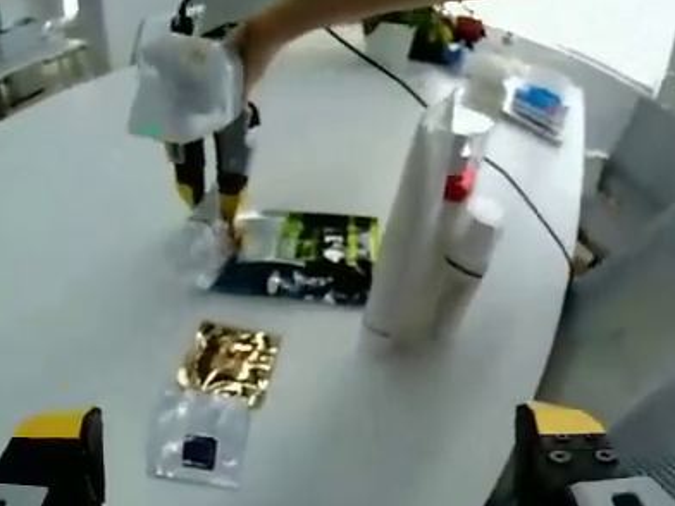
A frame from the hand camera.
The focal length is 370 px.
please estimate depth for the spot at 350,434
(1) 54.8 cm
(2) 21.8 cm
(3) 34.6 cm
(2) 21.8 cm
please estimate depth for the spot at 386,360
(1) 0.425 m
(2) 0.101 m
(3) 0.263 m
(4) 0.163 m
(3) 0.263 m
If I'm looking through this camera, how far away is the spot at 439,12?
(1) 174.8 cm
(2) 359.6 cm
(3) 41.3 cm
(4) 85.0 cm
(4) 85.0 cm
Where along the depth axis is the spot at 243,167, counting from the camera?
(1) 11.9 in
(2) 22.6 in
(1) 11.9 in
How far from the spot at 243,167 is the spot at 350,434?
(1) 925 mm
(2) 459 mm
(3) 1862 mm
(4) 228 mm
(4) 228 mm
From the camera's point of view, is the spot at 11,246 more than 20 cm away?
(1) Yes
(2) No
(1) Yes
